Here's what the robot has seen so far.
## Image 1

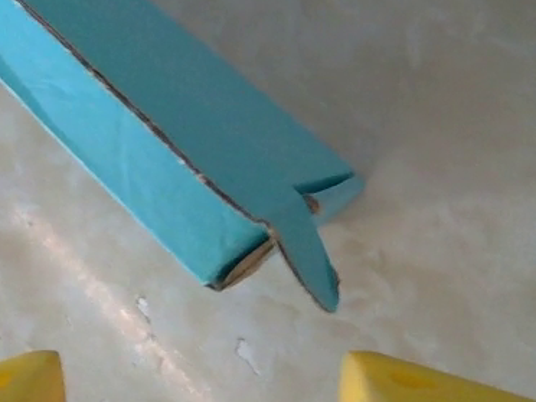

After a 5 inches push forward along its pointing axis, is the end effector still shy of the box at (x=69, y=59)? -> No.
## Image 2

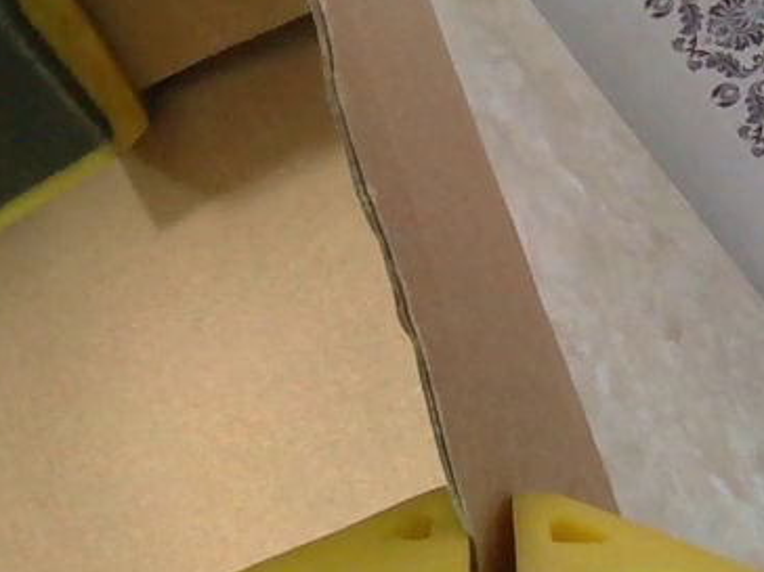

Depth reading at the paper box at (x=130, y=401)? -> About 5.9 inches.
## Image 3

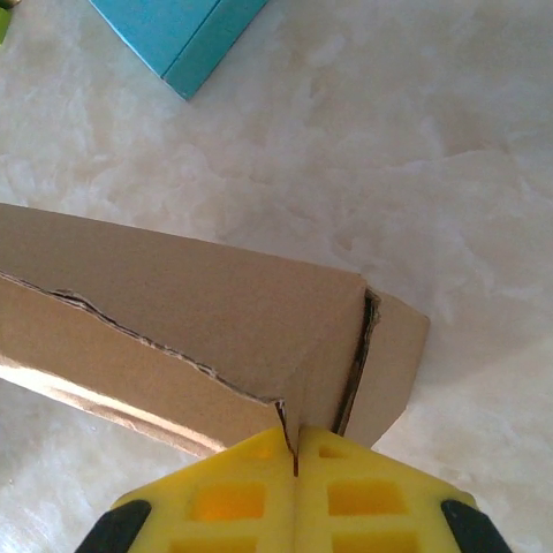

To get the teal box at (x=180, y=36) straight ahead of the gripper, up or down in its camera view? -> Up.
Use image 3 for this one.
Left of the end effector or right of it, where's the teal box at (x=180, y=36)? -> Left.
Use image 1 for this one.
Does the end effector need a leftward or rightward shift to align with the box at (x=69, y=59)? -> Left.
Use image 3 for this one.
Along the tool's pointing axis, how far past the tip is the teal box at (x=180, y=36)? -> About 10.7 inches.
